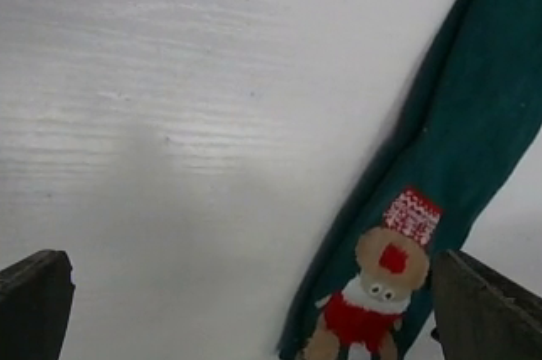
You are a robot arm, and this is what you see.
> Which way, and how far, should the hand shift sideways to be centered on the teal sock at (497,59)? (in inches) No need to be exact.
right: 4 inches
> What distance along the pointing axis separates the jaws from the teal sock? (in inches) No need to be exact.
6 inches
